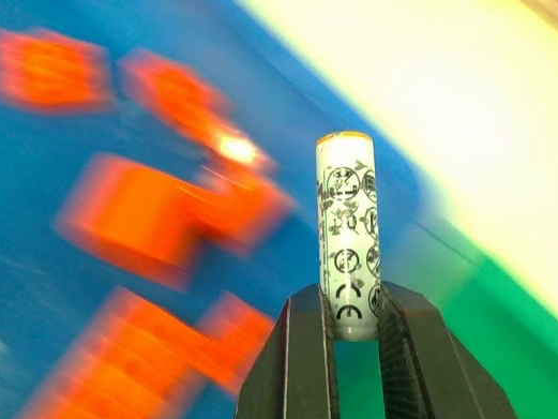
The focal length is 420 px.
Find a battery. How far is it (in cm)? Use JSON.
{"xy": [345, 235], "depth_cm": 9.5}
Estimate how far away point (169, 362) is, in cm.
14.3
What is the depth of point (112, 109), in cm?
18.1
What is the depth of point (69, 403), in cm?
13.3
